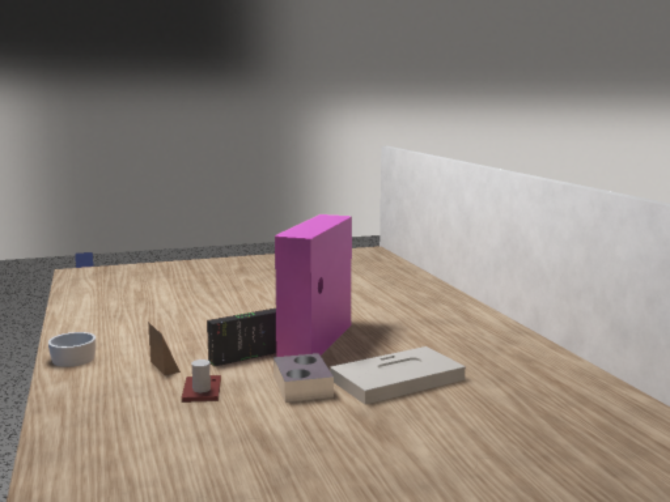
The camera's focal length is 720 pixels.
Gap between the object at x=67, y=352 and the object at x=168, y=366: 3.7 inches
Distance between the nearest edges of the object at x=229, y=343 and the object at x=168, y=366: 2.1 inches
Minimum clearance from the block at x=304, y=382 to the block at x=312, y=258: 1.4 inches
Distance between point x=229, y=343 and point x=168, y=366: 4.1 inches
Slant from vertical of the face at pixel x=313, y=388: 0 degrees
